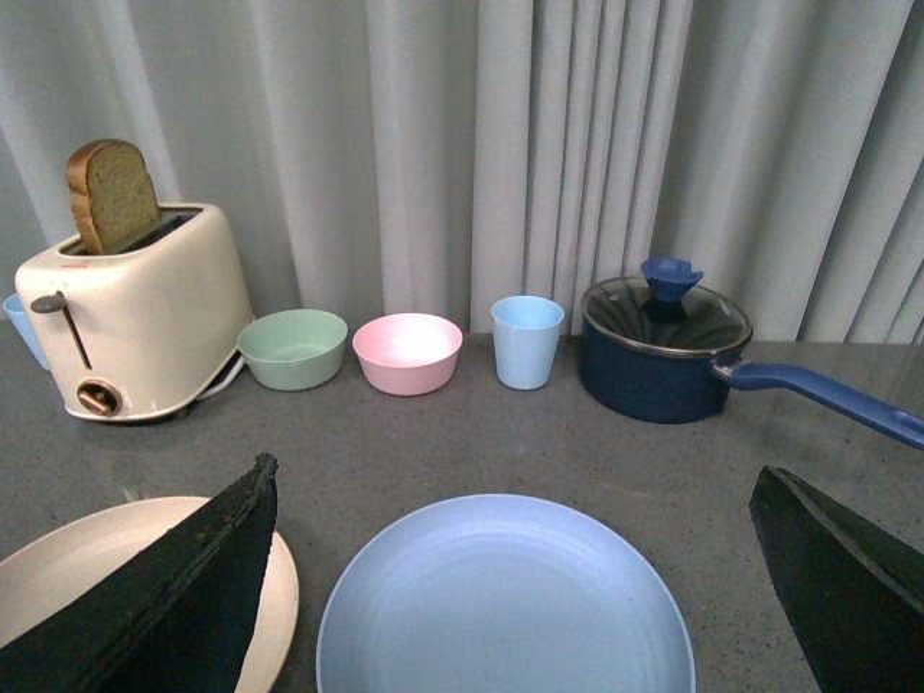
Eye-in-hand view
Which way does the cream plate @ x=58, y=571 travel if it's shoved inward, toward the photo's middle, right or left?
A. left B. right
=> B.
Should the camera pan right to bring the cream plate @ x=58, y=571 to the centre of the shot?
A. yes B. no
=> B.
